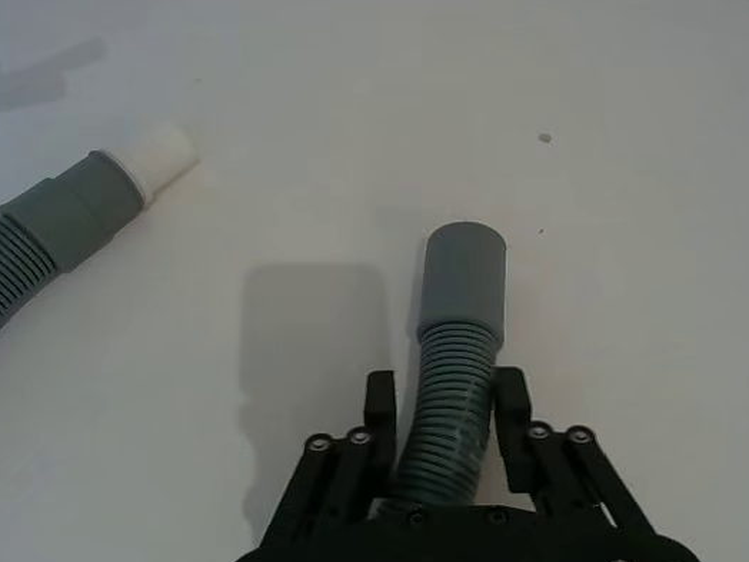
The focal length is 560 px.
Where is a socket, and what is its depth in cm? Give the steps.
Position in the image: (463, 278)
Edges: (421, 280), (505, 287)
Span in pixels = √((505 − 421)² + (287 − 280)²) = 84 px
Real span ≈ 2.8 cm
Depth = focal length × real span ÷ span in pixels = 560 × 2.8 ÷ 84 = 18.7 cm
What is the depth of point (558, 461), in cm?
14.6
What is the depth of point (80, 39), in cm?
27.7
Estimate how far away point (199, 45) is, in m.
0.280
